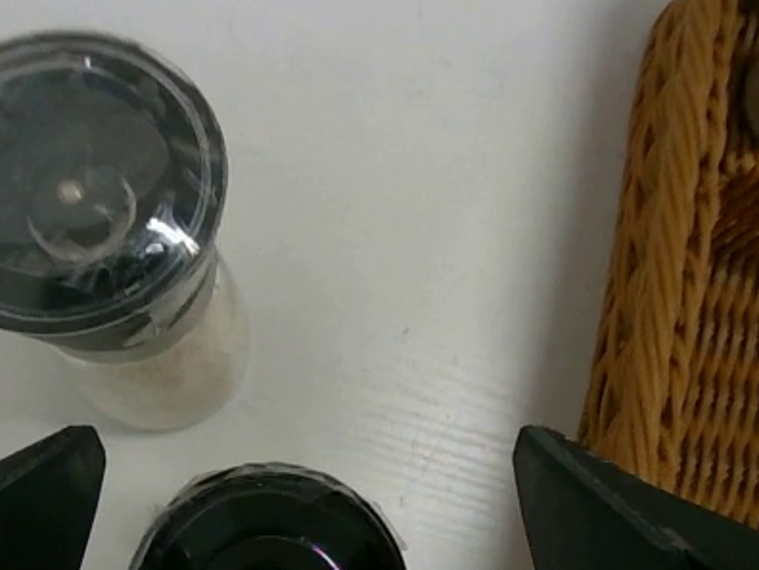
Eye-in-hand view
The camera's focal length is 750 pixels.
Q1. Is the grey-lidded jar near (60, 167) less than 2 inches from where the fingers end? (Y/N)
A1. N

